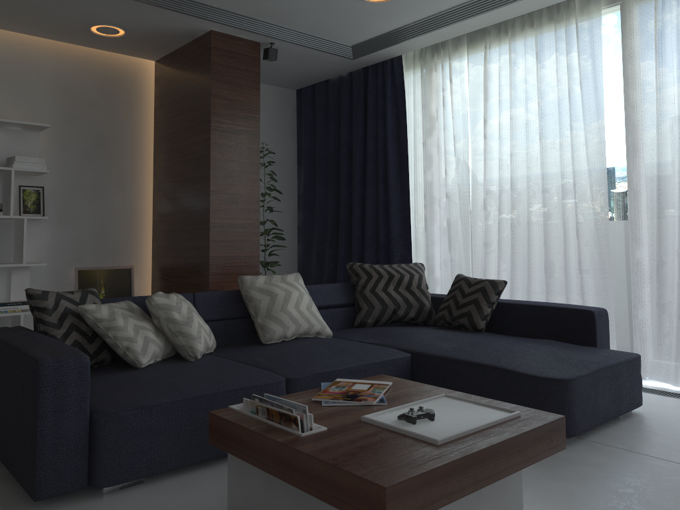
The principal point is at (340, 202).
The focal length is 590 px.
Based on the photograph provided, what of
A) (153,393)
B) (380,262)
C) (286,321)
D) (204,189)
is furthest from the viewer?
(380,262)

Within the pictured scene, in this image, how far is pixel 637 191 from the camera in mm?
3707

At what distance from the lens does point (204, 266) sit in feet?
14.8

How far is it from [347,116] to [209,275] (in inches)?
86.9

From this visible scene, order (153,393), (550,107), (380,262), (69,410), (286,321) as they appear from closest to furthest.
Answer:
(69,410) → (153,393) → (286,321) → (550,107) → (380,262)

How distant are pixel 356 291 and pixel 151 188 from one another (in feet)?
7.85

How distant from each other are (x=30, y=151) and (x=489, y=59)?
3.73 m

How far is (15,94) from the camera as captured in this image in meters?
4.69

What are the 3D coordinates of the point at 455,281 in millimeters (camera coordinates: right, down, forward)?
(784, 531, 3967)

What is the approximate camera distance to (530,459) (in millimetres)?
1690

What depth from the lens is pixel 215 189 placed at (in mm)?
4519

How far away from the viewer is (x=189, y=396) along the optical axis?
227cm

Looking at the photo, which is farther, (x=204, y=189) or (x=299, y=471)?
(x=204, y=189)

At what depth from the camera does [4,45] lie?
15.3 feet

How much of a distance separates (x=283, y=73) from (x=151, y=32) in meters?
1.48

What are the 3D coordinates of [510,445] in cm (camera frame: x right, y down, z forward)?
(47, 67, 163)

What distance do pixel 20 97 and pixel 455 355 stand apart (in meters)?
3.94

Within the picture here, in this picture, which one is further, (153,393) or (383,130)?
(383,130)

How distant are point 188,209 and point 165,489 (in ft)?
9.39

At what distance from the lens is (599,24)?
13.1 ft

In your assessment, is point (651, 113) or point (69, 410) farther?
point (651, 113)

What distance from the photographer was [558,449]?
5.88 feet

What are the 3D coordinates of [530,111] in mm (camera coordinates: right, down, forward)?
(1421, -676, 4366)
